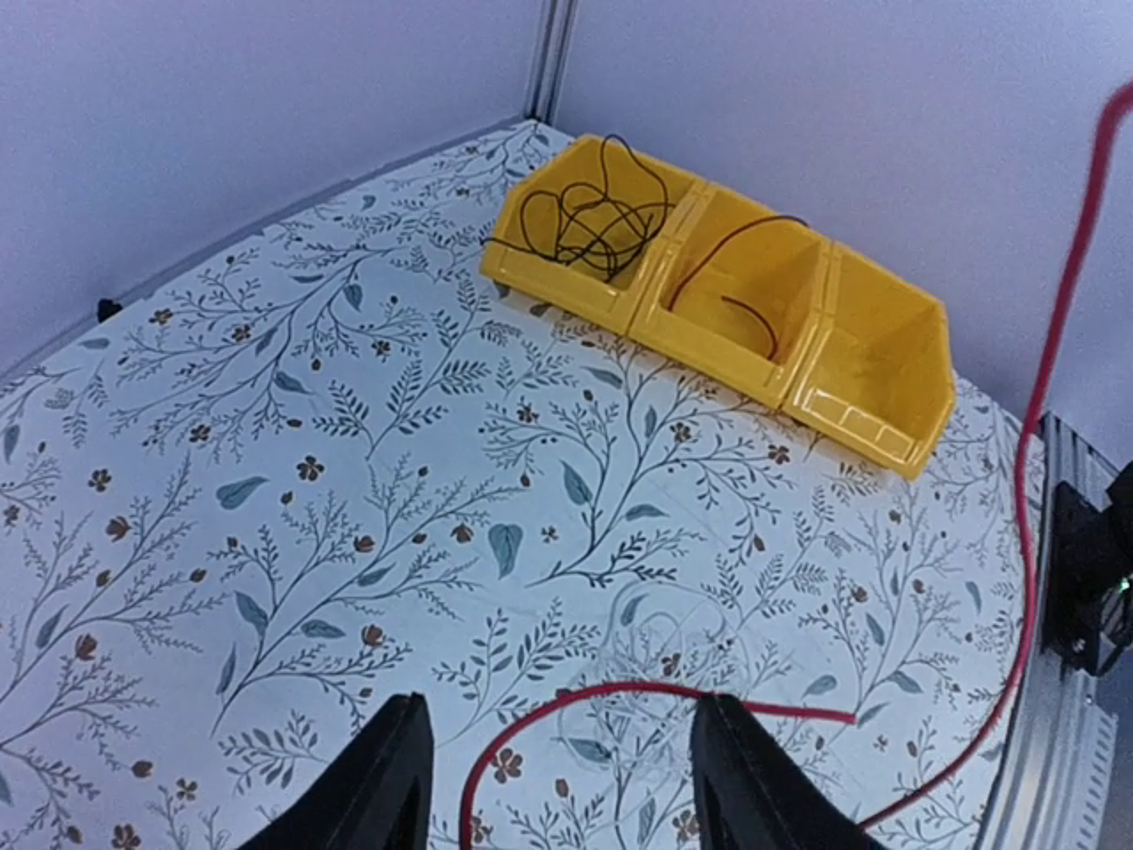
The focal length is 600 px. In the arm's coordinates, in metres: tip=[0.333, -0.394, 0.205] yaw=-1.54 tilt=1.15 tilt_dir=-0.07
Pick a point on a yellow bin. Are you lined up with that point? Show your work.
Yellow bin: pixel (576, 287)
Where the gripper would land if lowered straight down: (473, 792)
Gap right in the picture ≈ 0.043 m
Gap up in the picture ≈ 0.320 m
Picture right, in the arm's axes = (cos(yaw), sin(yaw)) = (cos(-1.54), sin(-1.54)) = (0.031, -1.000)
Picture up, in the arm's axes = (-sin(yaw), cos(yaw)) = (1.000, 0.031)
Move = gap right * picture right + gap up * picture up = 0.043 * (0.031, -1.000) + 0.320 * (1.000, 0.031) = (0.321, -0.033) m
Target = tip + move = (0.333, -0.394) + (0.321, -0.033) = (0.654, -0.427) m
Distance to move = sqrt(0.321^2 + (-0.033)^2) = 0.323 m
Lined up (within 0.02 m)? 0.323 >= 0.02, so no
